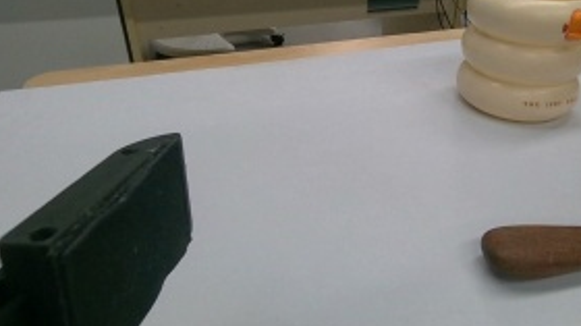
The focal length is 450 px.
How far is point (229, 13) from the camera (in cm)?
146.1
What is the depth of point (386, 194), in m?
0.280
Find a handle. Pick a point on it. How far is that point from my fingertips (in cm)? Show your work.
Where the fingertips would meet: pixel (389, 152), depth ≈ 11.4 cm
Handle: pixel (532, 252), depth ≈ 21.9 cm
Ahead = object depth − fingertip depth = 21.9 − 11.4 = 10.5 cm
Right of the fingertips ≈ 7.9 cm
Down from the fingertips ≈ 5.6 cm
Total distance = √(ahead² + right² + down²) = √(10.5² + 7.9² + 5.6²) = 14.3 cm
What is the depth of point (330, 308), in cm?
20.6
